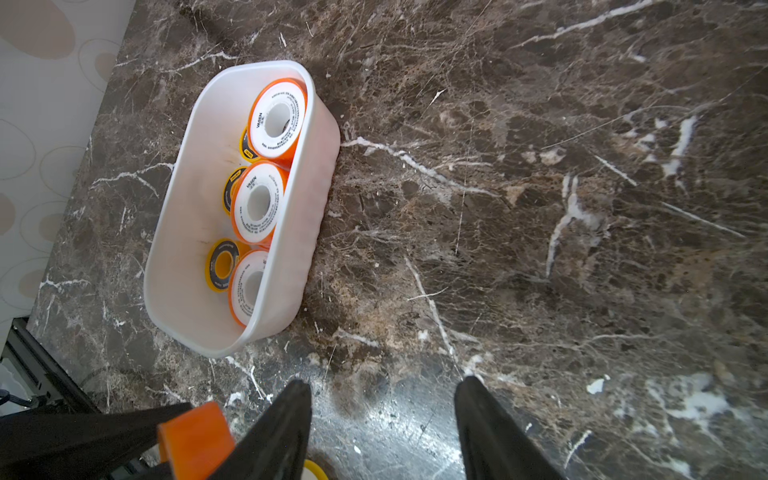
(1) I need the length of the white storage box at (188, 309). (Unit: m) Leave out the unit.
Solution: 0.242
